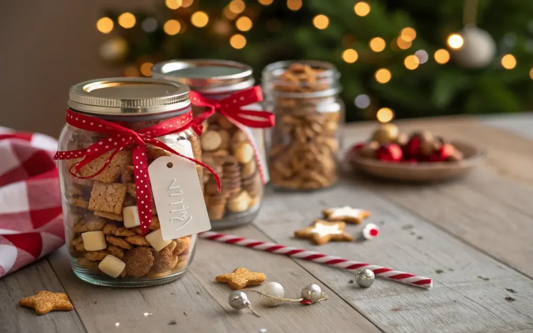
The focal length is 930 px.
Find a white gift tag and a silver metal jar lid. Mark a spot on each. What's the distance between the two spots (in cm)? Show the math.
White gift tag: at (178, 194), depth ~ 61.4 cm
Silver metal jar lid: at (128, 96), depth ~ 60.7 cm
Offset across the image ~ 7.2 cm
Depth offset = 61.4 - 60.7 = 0.7 cm
Total distance = sqrt(offset across the image**2 + depth offset**2) = sqrt(7.2**2 + 0.7**2) = 7.2 cm
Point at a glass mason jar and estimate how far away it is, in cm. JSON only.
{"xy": [115, 190], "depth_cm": 59.3}
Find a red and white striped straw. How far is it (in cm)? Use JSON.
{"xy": [319, 258], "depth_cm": 66.0}
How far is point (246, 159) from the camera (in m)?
0.72
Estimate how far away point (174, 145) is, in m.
0.61
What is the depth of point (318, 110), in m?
0.79
